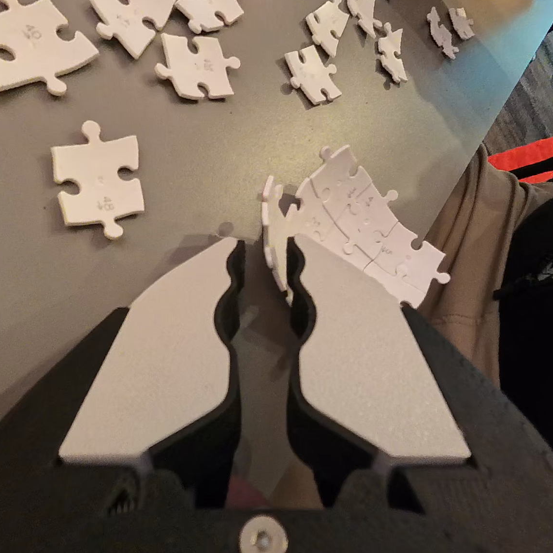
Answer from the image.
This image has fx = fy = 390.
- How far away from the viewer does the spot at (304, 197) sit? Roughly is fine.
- About 7 inches from the camera.
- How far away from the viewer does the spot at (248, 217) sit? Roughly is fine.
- About 6 inches from the camera.
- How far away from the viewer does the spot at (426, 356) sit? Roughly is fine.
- About 3 inches from the camera.
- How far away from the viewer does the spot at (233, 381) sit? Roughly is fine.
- About 3 inches from the camera.
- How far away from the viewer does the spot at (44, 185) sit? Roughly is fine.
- About 5 inches from the camera.
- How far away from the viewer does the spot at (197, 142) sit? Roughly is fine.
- About 6 inches from the camera.
